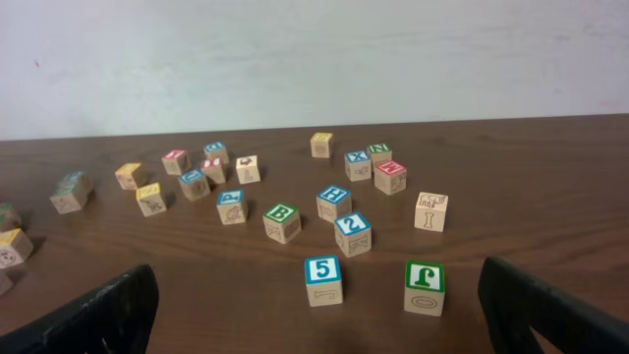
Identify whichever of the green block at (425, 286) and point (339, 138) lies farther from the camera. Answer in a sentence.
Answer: The more distant is point (339, 138).
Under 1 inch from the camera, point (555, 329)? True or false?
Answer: false
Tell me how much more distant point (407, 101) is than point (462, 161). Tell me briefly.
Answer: Around 4.7 inches, I think.
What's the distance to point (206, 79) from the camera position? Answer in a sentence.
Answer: Point (206, 79) sits about 24.0 inches away.
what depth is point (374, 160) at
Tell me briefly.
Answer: Looks like 17.2 inches.
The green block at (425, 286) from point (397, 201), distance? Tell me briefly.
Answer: Roughly 6.1 inches.
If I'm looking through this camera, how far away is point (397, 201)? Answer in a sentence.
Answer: That's 15.5 inches.
